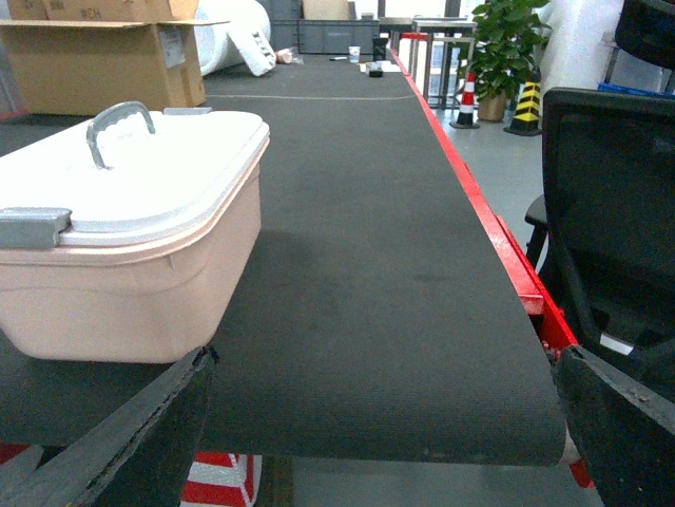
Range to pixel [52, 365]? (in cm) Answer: 39.2 cm
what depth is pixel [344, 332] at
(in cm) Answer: 43.2 cm
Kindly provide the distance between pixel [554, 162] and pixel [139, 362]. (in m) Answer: 0.835 m
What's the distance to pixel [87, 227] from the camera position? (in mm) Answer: 288 mm
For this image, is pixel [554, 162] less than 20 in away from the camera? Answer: No
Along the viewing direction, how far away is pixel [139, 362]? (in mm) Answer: 394 mm
